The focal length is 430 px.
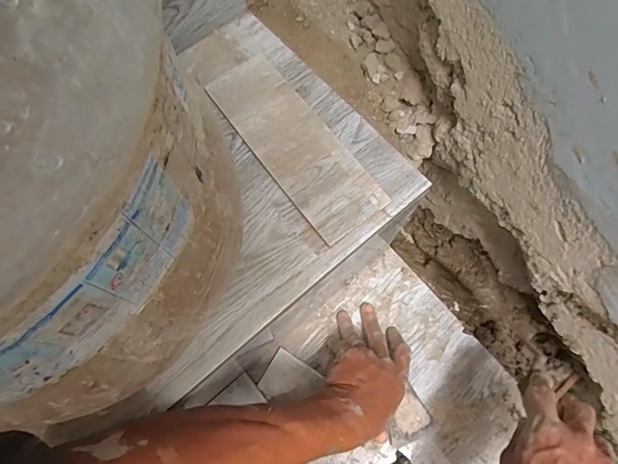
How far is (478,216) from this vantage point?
508mm

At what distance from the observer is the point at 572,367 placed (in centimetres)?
51.8

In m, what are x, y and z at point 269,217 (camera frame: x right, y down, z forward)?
(-0.033, -0.012, 0.359)

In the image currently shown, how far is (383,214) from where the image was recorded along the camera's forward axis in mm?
357

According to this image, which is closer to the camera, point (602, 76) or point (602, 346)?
point (602, 76)

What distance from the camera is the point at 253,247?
0.350 metres

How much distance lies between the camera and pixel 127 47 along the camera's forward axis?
0.366 ft

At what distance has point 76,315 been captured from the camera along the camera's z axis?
156 millimetres

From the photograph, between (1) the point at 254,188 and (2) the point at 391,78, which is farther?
(2) the point at 391,78

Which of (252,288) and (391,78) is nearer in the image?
(252,288)

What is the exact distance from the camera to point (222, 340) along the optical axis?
0.327m

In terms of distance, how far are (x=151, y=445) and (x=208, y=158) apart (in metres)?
0.177

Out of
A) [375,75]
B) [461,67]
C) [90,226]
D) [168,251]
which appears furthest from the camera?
[375,75]

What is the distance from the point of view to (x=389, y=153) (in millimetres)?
377

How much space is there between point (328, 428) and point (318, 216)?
174mm

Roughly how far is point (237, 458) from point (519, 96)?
31.5cm

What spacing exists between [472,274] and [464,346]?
9.3 centimetres

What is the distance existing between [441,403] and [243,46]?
0.443 meters

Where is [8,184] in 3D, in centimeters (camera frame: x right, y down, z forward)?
(-6.3, -1.0, 9.0)

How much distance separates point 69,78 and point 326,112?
0.312 m

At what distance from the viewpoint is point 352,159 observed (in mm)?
366

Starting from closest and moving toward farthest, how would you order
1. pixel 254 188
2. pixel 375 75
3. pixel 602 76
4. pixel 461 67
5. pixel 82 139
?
1. pixel 82 139
2. pixel 602 76
3. pixel 461 67
4. pixel 254 188
5. pixel 375 75

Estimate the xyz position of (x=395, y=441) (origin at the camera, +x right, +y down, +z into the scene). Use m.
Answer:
(0.096, 0.233, 0.478)
